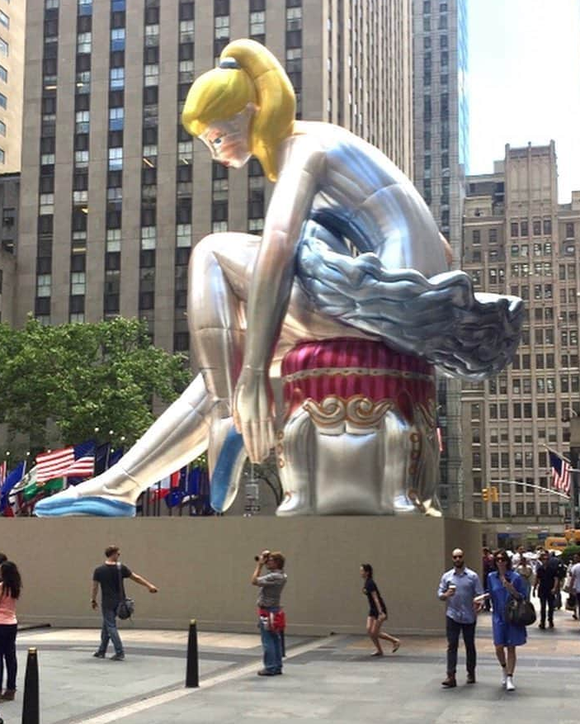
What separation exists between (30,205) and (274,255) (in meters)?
60.7

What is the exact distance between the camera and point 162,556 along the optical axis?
71.9ft

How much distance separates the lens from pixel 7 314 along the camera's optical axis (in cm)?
7537

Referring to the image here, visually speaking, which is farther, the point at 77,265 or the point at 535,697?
the point at 77,265

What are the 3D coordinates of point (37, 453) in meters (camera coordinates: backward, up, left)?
(-52.75, -4.09, 11.28)

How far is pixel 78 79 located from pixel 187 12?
852 cm

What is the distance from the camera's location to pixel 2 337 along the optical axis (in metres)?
49.1

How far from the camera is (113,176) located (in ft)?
252

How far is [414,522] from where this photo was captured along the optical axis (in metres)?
19.6

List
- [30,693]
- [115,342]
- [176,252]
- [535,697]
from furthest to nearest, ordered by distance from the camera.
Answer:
[176,252], [115,342], [535,697], [30,693]

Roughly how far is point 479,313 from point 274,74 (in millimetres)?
5791

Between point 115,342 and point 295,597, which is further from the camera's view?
point 115,342

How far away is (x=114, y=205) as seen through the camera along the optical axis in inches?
3018

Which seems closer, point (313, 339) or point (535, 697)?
point (535, 697)

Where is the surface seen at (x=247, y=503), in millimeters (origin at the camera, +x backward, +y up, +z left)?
(-64346, -7683, 2294)

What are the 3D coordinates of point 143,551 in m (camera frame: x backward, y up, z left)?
(-22.03, -3.52, 2.74)

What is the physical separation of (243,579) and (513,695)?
8.84 meters

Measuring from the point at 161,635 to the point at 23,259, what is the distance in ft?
196

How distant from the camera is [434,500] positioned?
69.8 ft

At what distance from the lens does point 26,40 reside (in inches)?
3129

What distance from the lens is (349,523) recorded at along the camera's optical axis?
19.9m

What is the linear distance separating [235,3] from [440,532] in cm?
6295

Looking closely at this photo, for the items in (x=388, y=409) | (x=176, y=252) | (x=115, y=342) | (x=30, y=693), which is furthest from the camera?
(x=176, y=252)
